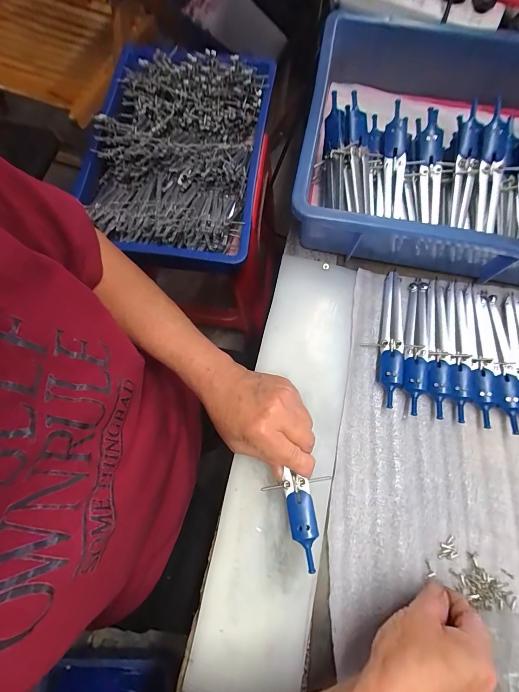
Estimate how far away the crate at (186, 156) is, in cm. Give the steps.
Opposite edges: (183, 49), (152, 256)
True size ≈ 34.9 cm
Apparent size = √((183 − 152)² + (256 − 49)²) = 209 px
Focal length ≈ 320 px
Distance = focal length × true size ÷ apparent size = 320 × 34.9 ÷ 209 = 53.4 cm
